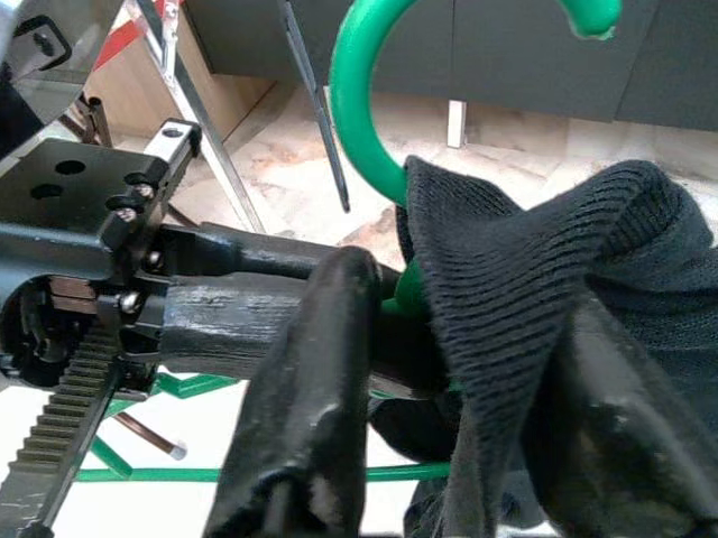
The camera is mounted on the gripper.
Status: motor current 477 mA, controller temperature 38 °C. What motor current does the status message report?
477 mA
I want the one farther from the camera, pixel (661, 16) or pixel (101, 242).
Pixel (661, 16)
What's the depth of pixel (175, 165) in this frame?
13.3 cm
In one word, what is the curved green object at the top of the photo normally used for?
Hanging
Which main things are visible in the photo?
A black gripper, dark fabric, a green hook and a tiled floor.
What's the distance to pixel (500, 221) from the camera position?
8.8 cm
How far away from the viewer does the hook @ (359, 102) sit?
8.2 cm
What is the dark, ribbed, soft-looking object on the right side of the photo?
It is a piece of dark knitted fabric.
